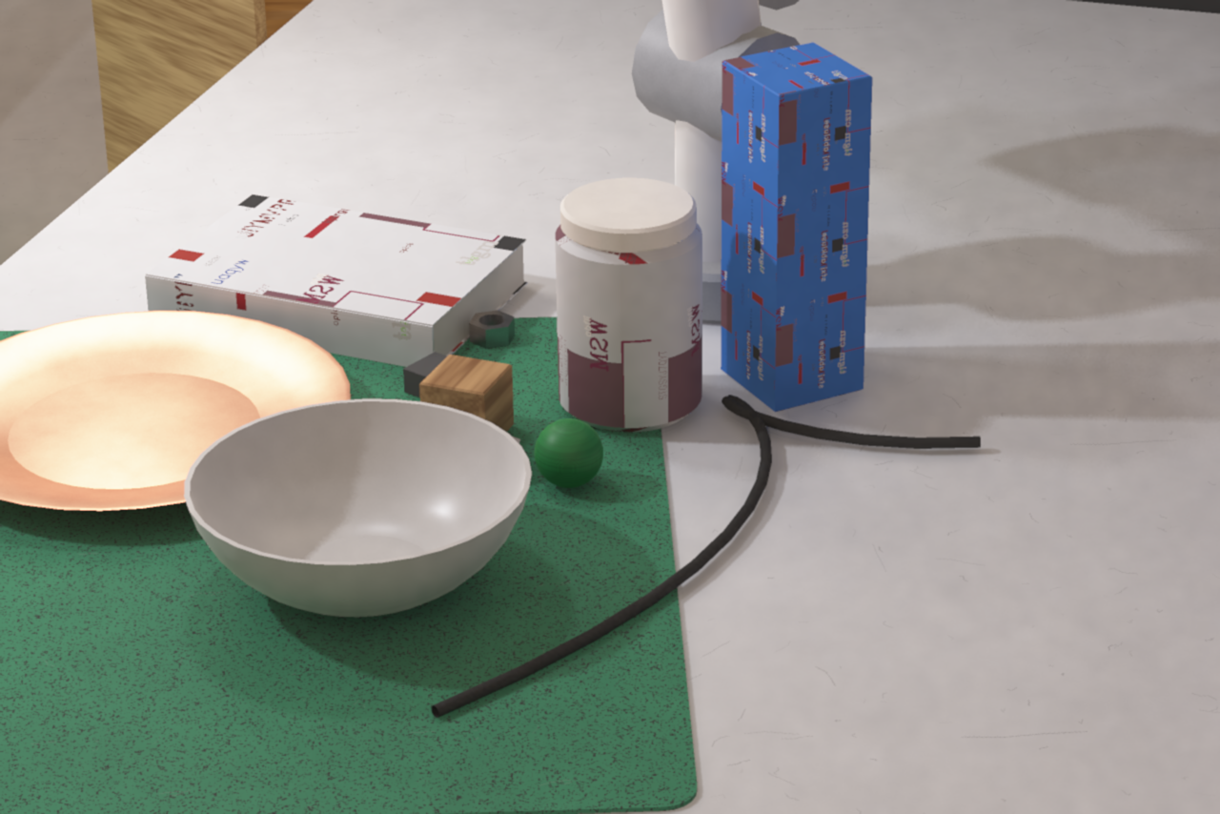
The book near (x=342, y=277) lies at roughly 190 centimeters from the camera.
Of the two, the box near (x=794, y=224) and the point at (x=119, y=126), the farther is the point at (x=119, y=126).
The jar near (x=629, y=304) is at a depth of 173 centimeters.
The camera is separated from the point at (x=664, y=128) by 221 centimeters.
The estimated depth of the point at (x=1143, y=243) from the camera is 202 centimeters.
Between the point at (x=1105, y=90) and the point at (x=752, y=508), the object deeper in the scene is the point at (x=1105, y=90).
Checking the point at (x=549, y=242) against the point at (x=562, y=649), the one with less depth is the point at (x=562, y=649).
